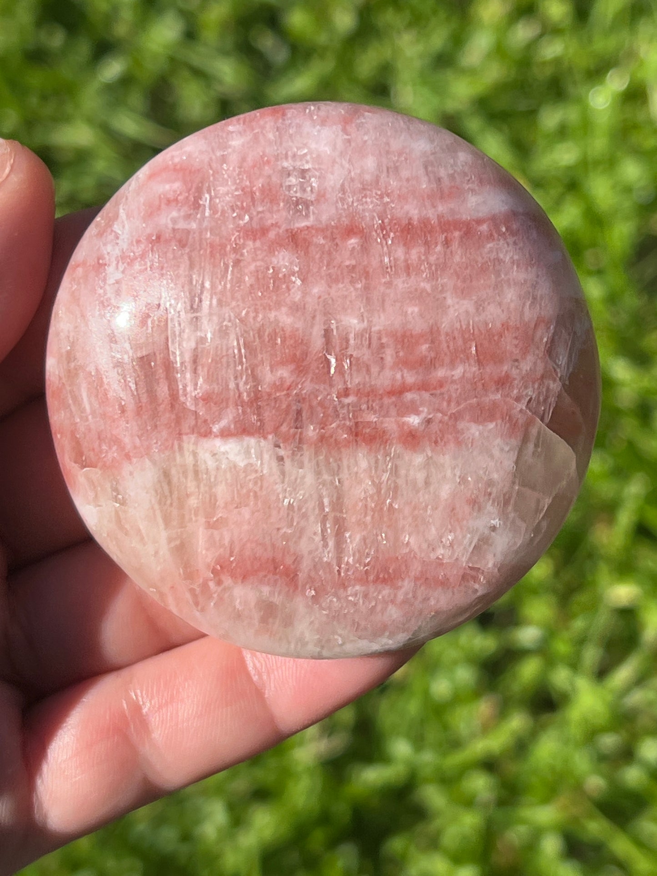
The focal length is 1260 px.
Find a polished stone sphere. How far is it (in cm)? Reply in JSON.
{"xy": [323, 378], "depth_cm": 15.5}
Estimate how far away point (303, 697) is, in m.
0.190
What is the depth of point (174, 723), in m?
0.189
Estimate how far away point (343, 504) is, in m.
0.156
